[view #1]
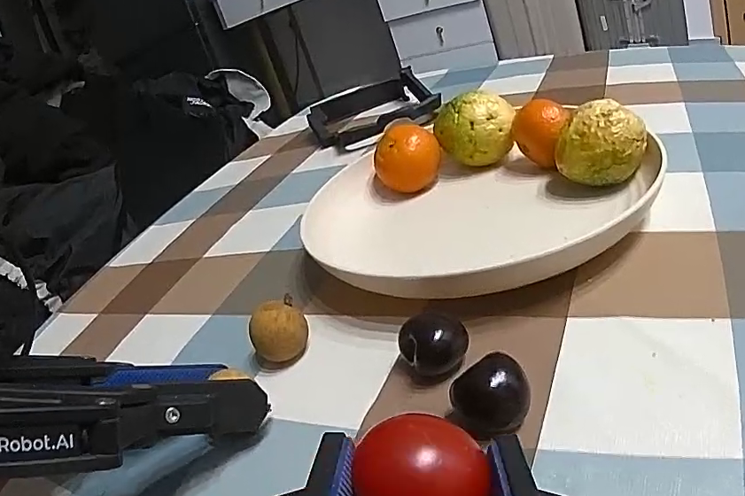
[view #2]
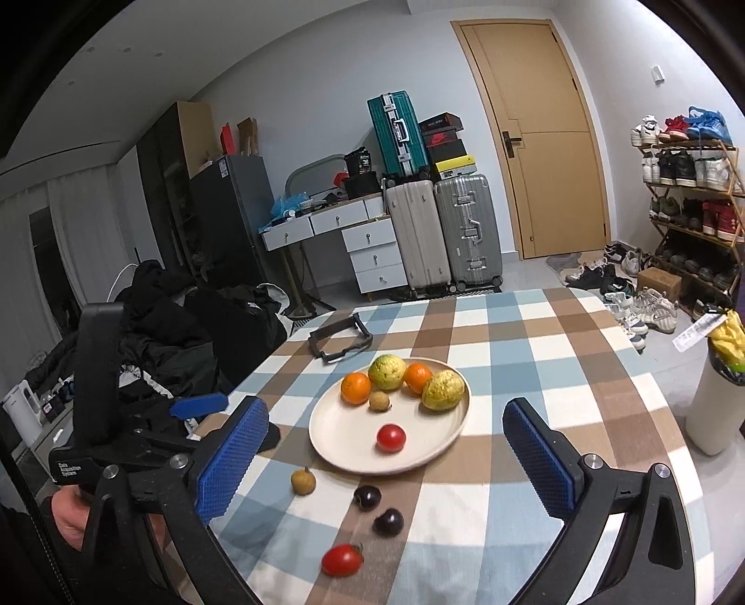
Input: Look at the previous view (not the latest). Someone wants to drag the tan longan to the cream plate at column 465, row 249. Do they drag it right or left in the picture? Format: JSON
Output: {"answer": "right"}
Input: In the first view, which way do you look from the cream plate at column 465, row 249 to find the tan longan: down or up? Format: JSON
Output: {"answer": "down"}
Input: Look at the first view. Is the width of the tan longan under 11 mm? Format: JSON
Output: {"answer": false}
